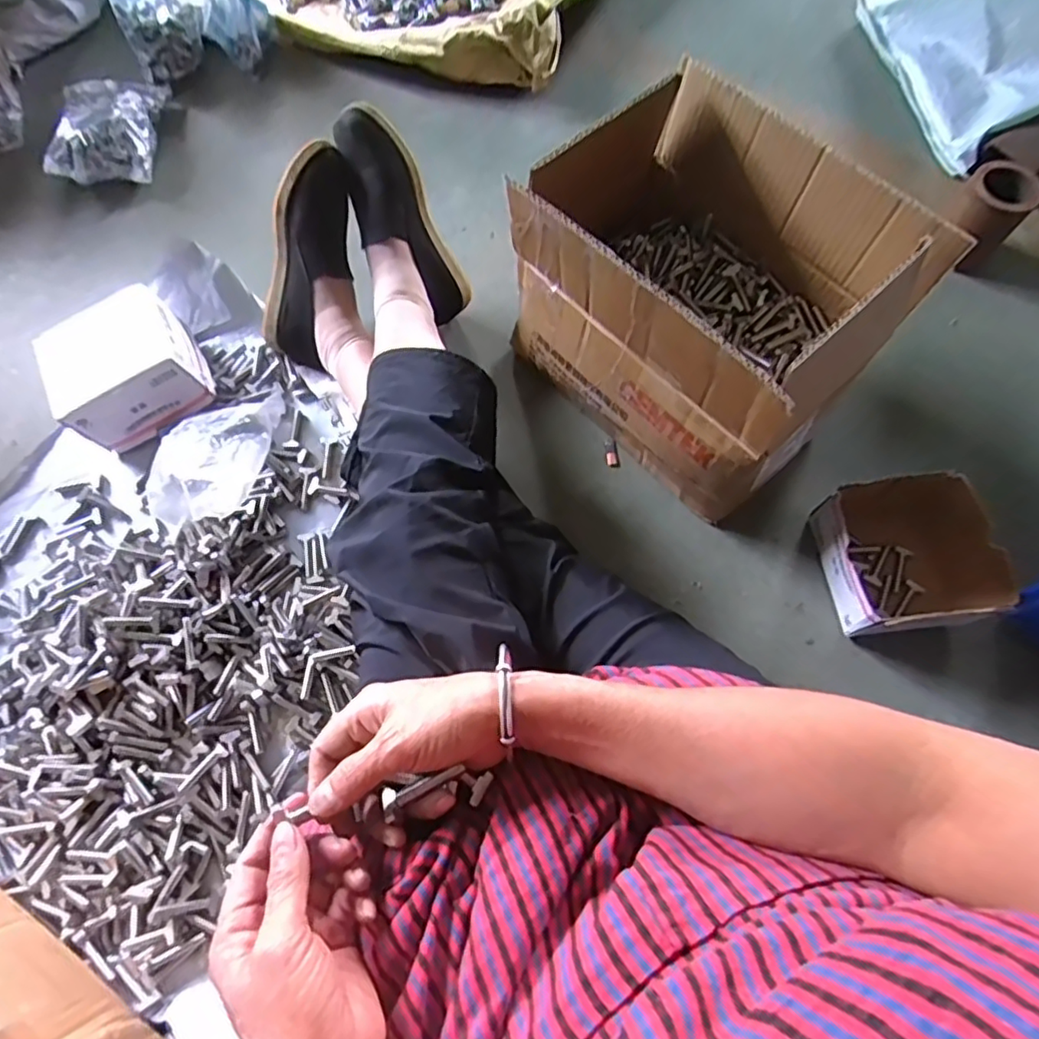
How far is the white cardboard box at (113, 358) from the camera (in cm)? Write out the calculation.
Endpoints: (51, 412), (191, 337)
Actual size ≈ 19.5 cm
Size in the image = √((191 − 51)² + (412 − 337)²) = 159 px
Focal length ≈ 610 px
Depth = focal length × actual size ÷ size in the image = 610 × 19.5 ÷ 159 = 74.8 cm
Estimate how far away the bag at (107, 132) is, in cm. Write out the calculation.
Endpoints: (47, 146), (157, 146)
Actual size ≈ 16.3 cm
Size in the image = 157 − 47 = 110 px
Depth = focal length × actual size ÷ size in the image = 610 × 16.3 ÷ 110 = 90.4 cm
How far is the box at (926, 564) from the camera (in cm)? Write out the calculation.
Endpoints: (829, 593), (1004, 551)
Actual size ≈ 19.1 cm
Size in the image = √((1004 − 829)² + (593 − 551)²) = 180 px
Depth = focal length × actual size ÷ size in the image = 610 × 19.1 ÷ 180 = 64.7 cm
